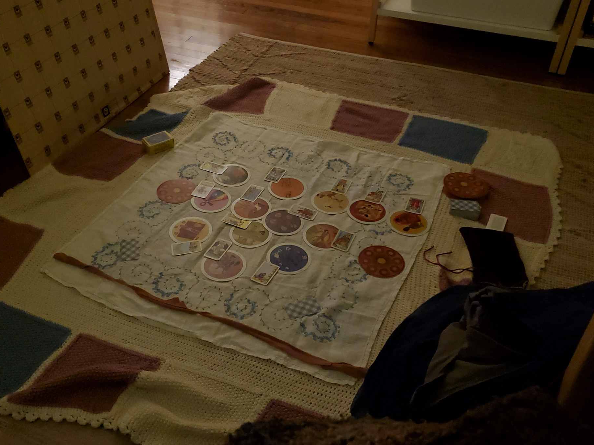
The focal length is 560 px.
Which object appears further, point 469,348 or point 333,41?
point 333,41

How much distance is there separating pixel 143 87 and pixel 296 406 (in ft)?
5.01

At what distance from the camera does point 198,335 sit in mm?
1312

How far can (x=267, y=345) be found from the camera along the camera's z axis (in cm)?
129

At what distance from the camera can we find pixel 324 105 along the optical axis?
2.10 m

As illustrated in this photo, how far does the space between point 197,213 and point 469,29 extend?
179cm

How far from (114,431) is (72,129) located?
1.16 meters

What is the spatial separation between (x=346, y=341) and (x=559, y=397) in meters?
0.60

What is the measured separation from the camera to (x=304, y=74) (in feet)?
7.58

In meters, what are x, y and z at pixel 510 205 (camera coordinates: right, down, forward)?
(0.63, -0.05, 1.68)

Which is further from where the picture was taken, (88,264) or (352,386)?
(88,264)

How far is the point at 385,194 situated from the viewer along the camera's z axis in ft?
5.63

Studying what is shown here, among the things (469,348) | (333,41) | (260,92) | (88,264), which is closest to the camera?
(469,348)

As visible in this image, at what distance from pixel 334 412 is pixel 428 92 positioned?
1458 mm

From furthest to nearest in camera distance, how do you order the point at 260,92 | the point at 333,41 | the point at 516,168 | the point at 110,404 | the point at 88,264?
1. the point at 333,41
2. the point at 260,92
3. the point at 516,168
4. the point at 88,264
5. the point at 110,404

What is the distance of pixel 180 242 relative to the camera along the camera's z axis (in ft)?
5.08

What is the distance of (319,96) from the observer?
2146mm

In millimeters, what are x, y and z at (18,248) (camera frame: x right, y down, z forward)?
(-773, 74, 1512)

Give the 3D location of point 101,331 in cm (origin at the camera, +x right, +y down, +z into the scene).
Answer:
(-47, 26, 132)

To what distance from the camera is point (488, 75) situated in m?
2.36

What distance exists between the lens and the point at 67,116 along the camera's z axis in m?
1.88

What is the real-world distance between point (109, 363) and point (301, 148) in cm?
97

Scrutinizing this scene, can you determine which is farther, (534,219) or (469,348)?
(534,219)
